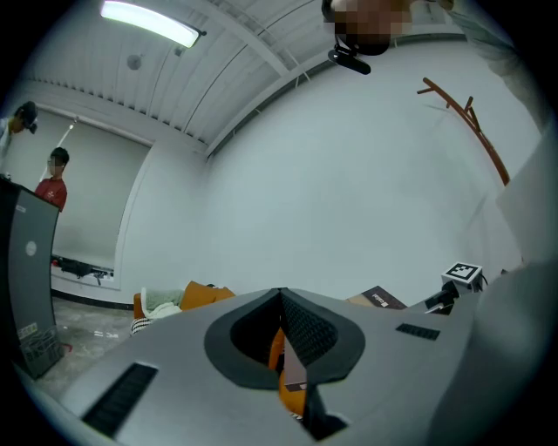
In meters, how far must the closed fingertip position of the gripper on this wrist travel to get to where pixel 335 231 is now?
0.501

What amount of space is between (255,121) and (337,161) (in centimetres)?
139.9

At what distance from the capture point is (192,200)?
193.2 centimetres

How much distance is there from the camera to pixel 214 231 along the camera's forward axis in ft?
4.304

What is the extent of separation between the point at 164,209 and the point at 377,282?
243.5cm

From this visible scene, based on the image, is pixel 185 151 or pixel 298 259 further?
pixel 185 151

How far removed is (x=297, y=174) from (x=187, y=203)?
76.30 inches

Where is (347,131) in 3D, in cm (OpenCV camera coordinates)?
(39.4, -53.2, 59.9)

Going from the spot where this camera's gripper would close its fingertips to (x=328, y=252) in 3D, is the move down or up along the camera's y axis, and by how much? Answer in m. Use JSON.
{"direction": "down", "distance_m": 0.069}

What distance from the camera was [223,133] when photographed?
1.678 metres

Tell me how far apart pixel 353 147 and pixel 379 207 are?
35.2 cm

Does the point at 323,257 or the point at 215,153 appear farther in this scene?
the point at 215,153

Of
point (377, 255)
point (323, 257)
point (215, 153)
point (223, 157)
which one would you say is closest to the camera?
point (377, 255)

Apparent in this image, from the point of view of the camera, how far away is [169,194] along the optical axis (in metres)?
1.663

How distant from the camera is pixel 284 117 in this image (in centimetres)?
101.6

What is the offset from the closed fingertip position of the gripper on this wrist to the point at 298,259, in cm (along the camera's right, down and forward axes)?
(9.3, 11.9, 51.9)

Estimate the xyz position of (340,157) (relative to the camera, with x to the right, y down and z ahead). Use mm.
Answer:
(326, -352, 603)

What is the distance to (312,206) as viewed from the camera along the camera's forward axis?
0.652 m

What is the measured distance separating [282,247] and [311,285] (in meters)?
0.254

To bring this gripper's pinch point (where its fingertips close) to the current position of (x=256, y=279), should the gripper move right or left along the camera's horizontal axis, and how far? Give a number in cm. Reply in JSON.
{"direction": "left", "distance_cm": 14.0}

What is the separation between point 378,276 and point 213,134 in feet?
8.989

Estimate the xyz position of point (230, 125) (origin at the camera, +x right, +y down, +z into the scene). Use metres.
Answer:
(-0.678, -1.413, 1.551)

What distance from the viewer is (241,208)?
1065 mm

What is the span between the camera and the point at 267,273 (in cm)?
73.2

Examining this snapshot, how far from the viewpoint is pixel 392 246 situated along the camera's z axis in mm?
386

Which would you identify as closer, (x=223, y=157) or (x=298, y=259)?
(x=298, y=259)

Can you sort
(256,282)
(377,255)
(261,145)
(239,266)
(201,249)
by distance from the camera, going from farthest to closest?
(201,249)
(261,145)
(239,266)
(256,282)
(377,255)
